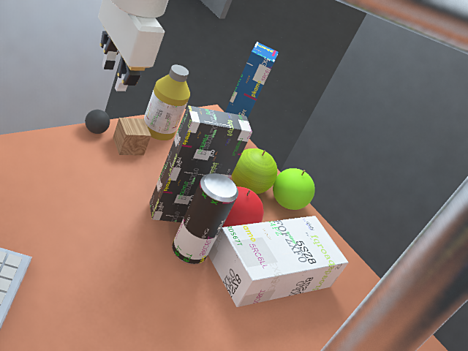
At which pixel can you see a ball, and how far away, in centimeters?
[97,121], 97.2 centimeters

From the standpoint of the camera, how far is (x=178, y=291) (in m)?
0.817

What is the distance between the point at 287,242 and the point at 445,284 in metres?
0.466

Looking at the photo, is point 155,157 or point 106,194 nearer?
point 106,194

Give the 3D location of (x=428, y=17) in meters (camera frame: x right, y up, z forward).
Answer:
(0.130, 0.105, 0.405)

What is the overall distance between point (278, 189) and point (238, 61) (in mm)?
2059

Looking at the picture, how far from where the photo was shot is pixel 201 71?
2774 millimetres

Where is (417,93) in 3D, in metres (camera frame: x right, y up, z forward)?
(0.386, 0.173, 1.277)

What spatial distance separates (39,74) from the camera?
1.330 metres

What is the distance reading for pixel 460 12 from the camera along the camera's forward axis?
38.4 centimetres

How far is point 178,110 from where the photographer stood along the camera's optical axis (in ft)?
3.338

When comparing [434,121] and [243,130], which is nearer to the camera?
[243,130]

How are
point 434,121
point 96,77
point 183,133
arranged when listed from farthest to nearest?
1. point 96,77
2. point 434,121
3. point 183,133

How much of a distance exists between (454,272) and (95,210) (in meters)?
0.576

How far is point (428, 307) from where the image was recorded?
0.435 meters

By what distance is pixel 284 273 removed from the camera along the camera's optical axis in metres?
0.829

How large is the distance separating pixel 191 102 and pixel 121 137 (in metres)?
1.593

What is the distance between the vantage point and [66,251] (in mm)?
798
